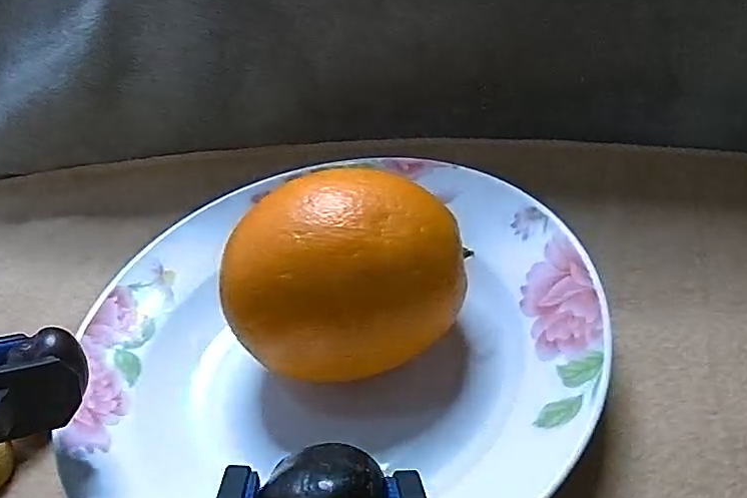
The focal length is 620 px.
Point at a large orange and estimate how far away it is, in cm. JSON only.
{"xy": [345, 271], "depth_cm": 16.1}
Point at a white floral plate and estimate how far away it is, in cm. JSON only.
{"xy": [496, 410], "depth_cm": 17.2}
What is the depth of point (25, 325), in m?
0.284
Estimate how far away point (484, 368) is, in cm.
18.7
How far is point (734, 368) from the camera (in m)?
0.163
